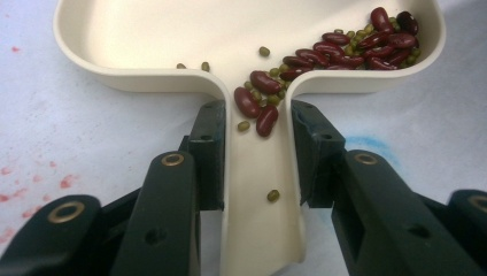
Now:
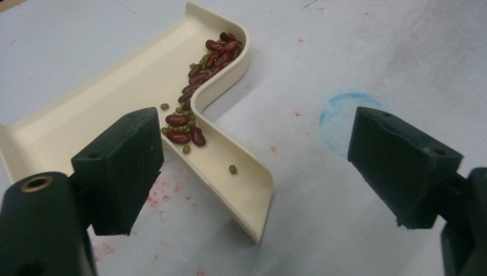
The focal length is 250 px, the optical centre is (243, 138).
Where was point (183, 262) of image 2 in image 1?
out of view
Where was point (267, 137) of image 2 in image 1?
[241, 181]
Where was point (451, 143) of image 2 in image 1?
hidden
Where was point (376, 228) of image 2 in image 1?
out of view
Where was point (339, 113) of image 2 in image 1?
hidden
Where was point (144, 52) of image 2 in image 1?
out of view
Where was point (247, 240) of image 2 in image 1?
out of view
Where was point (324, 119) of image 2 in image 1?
hidden
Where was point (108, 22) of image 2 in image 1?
out of view
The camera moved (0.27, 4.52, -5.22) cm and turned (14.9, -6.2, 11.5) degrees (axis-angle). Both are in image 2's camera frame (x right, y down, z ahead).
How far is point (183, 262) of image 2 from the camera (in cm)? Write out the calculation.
Match in image 1: out of view, so can't triangulate
Estimated depth: about 12.1 cm
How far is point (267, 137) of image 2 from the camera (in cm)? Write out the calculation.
Match in image 1: (241, 181)
Lens distortion: small
Corrected for the turn = (241, 181) rotated by (-14.9, 6.2, -11.5) degrees = (285, 250)
Shift in y = 250 - 137 = 113 px
Pixels from centre = 250 - 138 = 112 px
Depth = (focal length * move down - pixels from centre * move ahead) / shift = (250 * 4.52 - 112 * (-5.22)) / 113 = (1130 - (-584.64)) / 113 = 1714.64 / 113 = 15.2 cm
